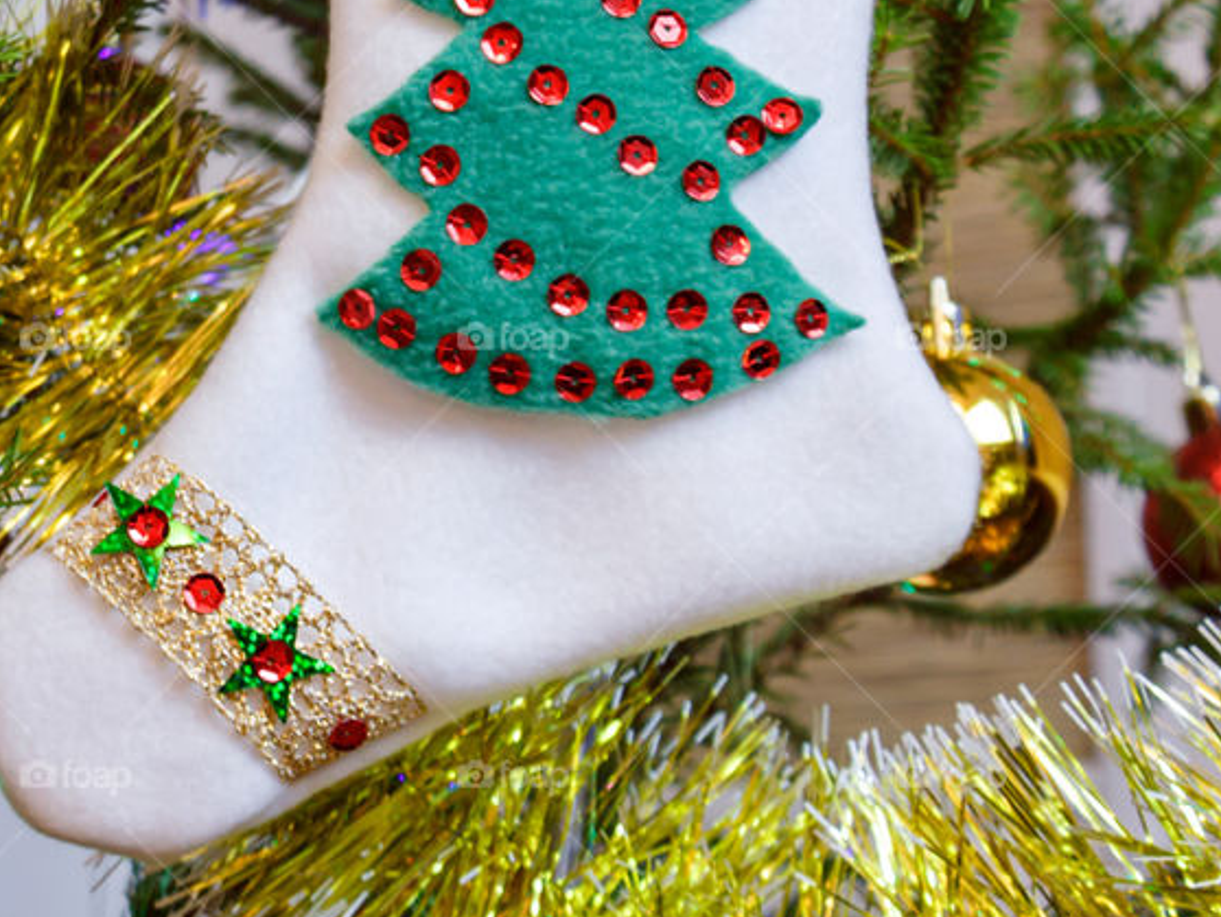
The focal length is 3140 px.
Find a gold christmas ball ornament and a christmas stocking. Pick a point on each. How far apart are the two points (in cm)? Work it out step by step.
Gold christmas ball ornament: at (1003, 449), depth: about 59.2 cm
Christmas stocking: at (537, 57), depth: about 49.9 cm
Gap across the image: about 11.6 cm
Depth gap = 59.2 - 49.9 = 9.3 cm
Straight-line distance = sqrt(gap across the image^2 + depth gap^2) = sqrt(11.6^2 + 9.3^2) = 14.9 cm
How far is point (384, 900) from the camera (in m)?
0.505
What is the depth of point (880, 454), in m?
0.514
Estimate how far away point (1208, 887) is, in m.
0.455
